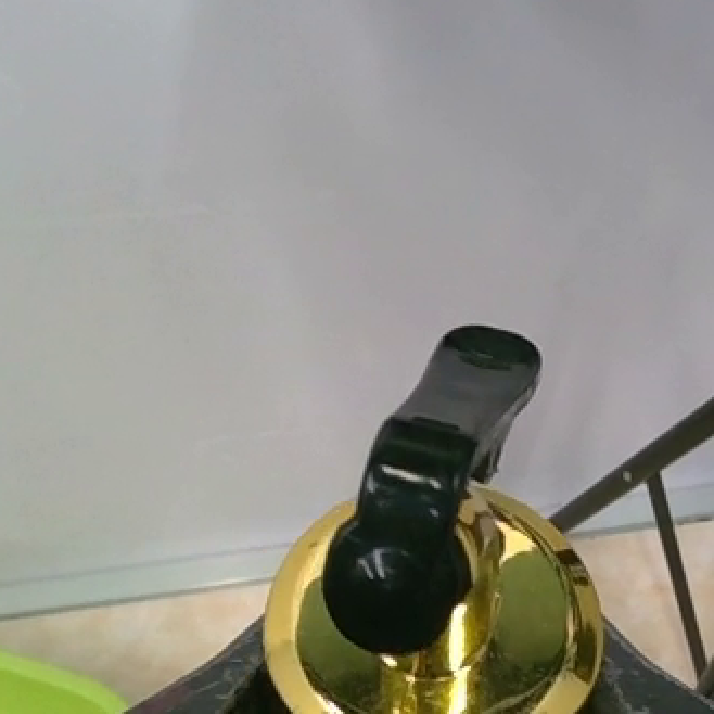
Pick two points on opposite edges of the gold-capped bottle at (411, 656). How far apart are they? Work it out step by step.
True span ≈ 3.7 cm
Edge pixels: (268, 656), (602, 656)
Span in the image = 602 - 268 = 334 px
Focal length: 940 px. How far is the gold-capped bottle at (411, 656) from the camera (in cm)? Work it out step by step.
Depth = focal length · true span / span in the image = 940 · 3.7 / 334 = 10.4 cm
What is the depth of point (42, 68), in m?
0.343
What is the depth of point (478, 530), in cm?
10.0
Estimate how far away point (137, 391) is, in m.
0.473
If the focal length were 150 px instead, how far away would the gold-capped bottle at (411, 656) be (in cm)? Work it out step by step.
Depth = focal length · true span / span in the image = 150 · 3.7 / 334 = 1.7 cm
